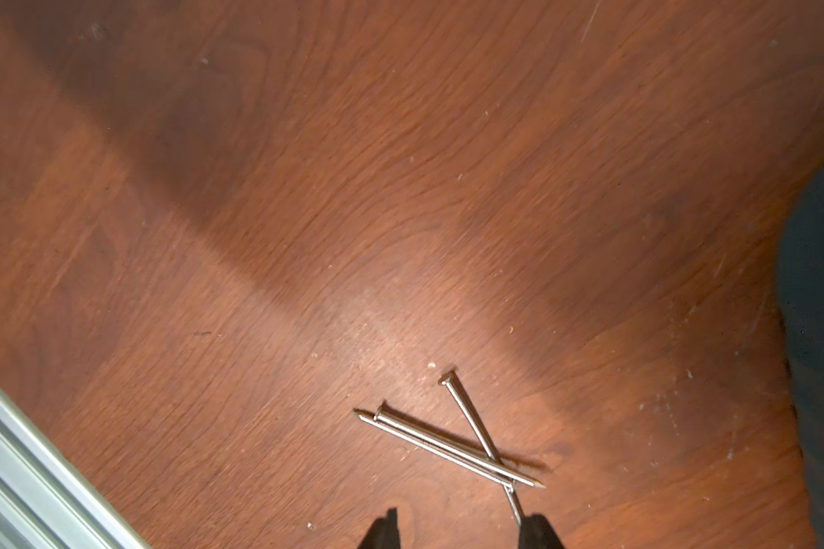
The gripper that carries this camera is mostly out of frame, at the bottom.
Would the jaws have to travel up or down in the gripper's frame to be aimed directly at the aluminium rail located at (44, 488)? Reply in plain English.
Go down.
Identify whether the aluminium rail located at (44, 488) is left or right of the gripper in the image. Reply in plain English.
Left, I think.
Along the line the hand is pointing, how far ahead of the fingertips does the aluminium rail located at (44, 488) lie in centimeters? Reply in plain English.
That'd be 11.0 centimetres.
